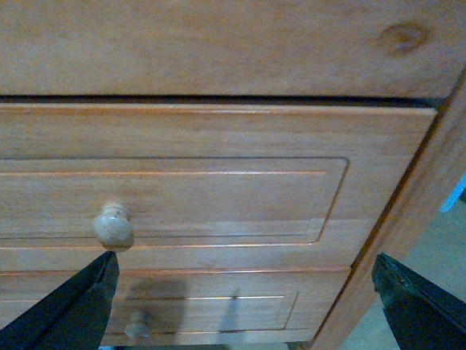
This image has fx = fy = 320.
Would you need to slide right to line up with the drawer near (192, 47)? nope
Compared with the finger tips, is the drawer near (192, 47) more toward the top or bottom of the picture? top
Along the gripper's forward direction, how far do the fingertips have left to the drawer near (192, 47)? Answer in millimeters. 80 millimeters
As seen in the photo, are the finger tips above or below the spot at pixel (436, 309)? above
